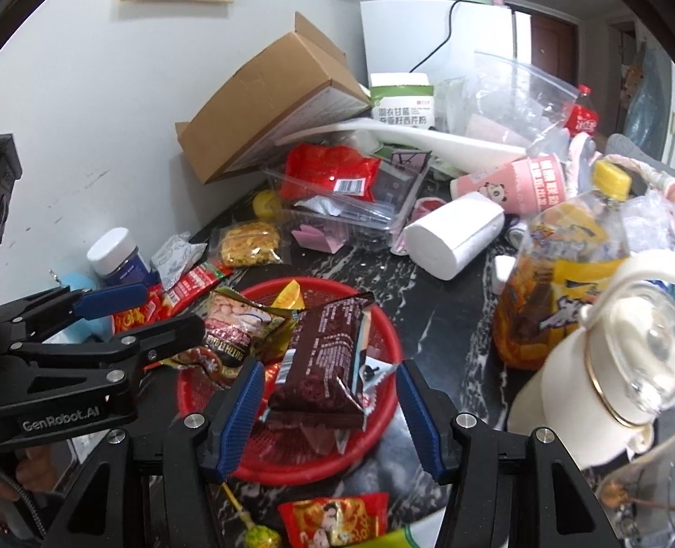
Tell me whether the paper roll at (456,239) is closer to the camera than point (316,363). no
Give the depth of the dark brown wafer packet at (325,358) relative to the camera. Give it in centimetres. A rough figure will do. 16cm
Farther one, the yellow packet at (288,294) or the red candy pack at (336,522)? the yellow packet
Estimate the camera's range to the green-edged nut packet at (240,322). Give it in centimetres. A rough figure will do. 20cm
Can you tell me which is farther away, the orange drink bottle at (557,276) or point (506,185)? point (506,185)
